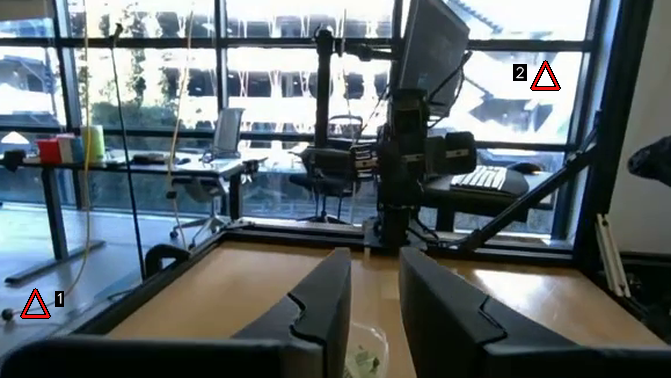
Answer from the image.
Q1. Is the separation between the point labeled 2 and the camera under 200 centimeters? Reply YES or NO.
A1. NO

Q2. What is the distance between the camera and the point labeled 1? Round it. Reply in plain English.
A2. Close to 221 centimeters.

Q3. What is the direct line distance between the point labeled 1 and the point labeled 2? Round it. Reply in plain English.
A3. roughly 403 centimeters

